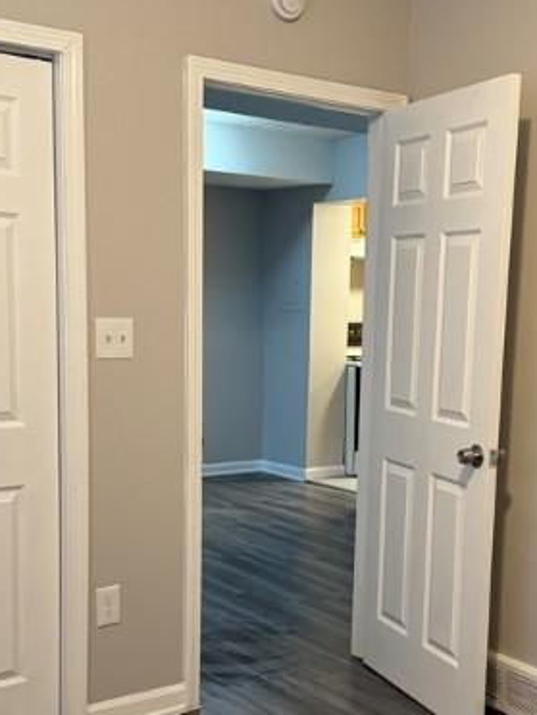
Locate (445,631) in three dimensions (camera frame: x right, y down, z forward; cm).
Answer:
(57, 89, 316)

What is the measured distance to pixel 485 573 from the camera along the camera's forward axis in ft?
9.84

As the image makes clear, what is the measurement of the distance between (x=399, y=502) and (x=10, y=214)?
1.57 m

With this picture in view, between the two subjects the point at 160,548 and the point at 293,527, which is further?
the point at 293,527

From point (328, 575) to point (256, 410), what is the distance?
3.35 meters

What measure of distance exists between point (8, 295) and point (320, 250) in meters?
4.98

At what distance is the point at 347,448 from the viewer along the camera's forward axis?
786 centimetres

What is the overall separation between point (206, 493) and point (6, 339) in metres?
4.40

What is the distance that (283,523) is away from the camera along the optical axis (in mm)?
6153

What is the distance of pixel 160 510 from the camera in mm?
3172

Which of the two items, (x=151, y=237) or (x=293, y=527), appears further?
(x=293, y=527)

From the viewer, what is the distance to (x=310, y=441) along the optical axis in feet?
25.5

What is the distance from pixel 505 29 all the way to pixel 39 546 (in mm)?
2193

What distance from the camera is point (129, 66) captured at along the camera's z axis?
3.05m

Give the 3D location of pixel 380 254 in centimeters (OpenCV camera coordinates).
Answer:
(40, -36, 358)

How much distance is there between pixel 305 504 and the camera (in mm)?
6797

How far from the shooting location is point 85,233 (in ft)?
9.76

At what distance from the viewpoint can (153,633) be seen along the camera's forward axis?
3179 mm

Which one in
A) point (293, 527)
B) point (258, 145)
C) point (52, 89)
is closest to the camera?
point (52, 89)

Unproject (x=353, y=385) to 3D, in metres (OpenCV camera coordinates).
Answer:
(0.66, 0.23, 7.82)

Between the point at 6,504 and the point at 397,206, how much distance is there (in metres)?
1.61

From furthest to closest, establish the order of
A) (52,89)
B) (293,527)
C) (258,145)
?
(258,145)
(293,527)
(52,89)
